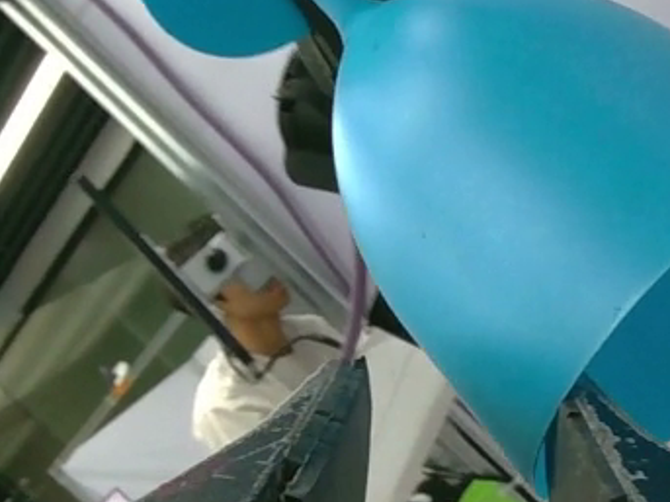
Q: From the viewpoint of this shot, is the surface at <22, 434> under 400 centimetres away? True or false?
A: False
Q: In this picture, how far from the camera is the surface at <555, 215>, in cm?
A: 12.1 centimetres
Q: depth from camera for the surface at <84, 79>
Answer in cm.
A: 85.4 centimetres
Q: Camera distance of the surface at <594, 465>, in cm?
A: 9.3 centimetres
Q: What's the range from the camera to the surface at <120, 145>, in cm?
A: 420.6 centimetres
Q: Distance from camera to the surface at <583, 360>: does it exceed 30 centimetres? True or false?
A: False
